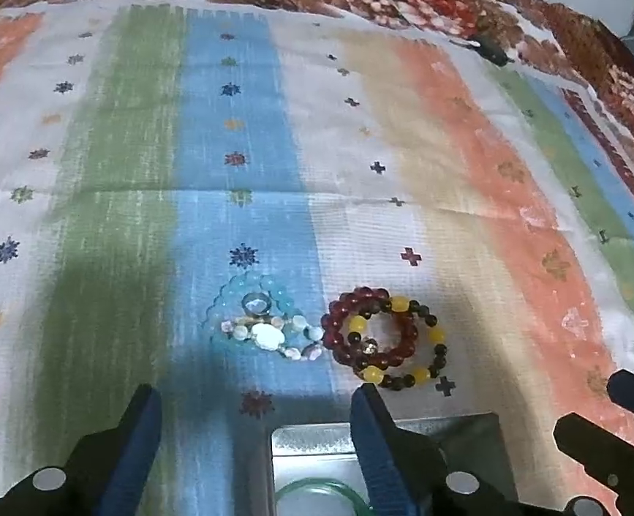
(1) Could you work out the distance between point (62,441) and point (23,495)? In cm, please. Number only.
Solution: 19.6
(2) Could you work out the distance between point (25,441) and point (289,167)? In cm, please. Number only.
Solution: 31.9
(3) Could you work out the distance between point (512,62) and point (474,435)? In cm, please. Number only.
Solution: 77.7
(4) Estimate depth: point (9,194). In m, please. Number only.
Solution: 0.312
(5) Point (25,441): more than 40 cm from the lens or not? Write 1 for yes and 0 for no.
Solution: 0
